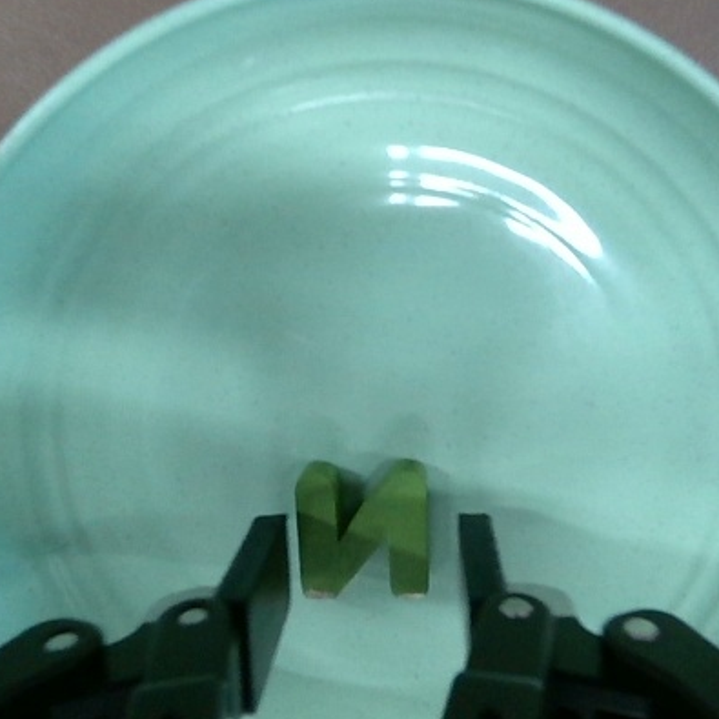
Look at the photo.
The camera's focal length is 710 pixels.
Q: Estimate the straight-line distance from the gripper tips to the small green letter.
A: 0.5 inches.
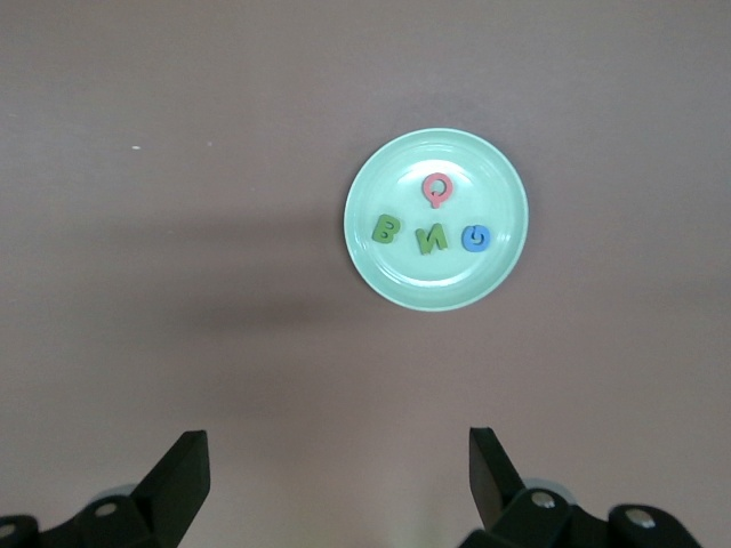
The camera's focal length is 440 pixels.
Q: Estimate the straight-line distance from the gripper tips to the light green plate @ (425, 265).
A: 14.0 inches.
